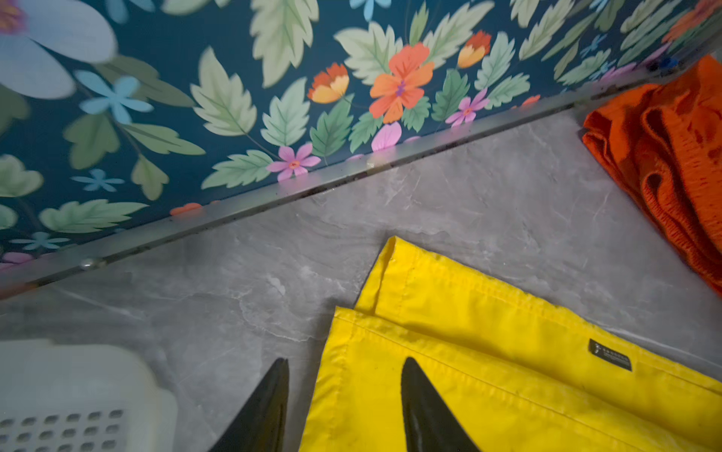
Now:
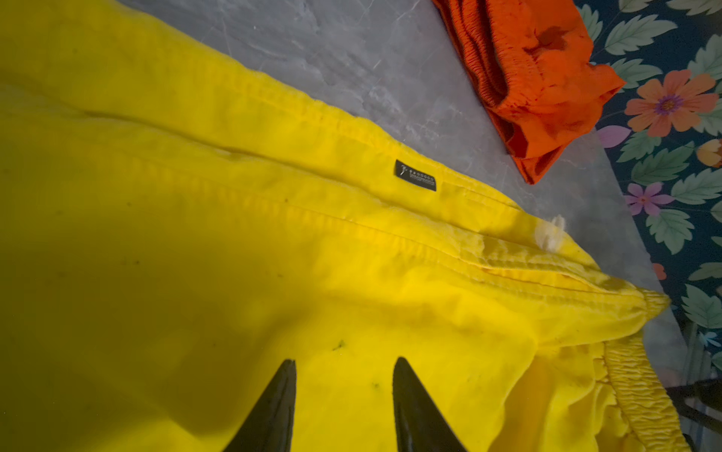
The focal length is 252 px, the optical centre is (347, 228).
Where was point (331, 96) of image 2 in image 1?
[557, 300]
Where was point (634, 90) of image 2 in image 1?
out of view
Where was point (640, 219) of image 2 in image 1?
out of view
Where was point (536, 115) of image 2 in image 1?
out of view
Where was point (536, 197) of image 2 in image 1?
out of view
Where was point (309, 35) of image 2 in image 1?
[535, 256]
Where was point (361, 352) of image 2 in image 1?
out of view
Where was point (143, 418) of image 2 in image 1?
out of view
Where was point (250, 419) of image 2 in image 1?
on the gripper
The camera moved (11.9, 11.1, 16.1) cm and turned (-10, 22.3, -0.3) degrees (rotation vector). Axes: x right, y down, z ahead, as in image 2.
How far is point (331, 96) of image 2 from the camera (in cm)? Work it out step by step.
In image 1: (557, 300)
Lens distortion: small, but non-square pixels can throw off triangulation
Depth: about 18.9 cm
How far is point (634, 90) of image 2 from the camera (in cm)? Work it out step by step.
In image 1: out of view, so can't triangulate
Depth: about 41.6 cm
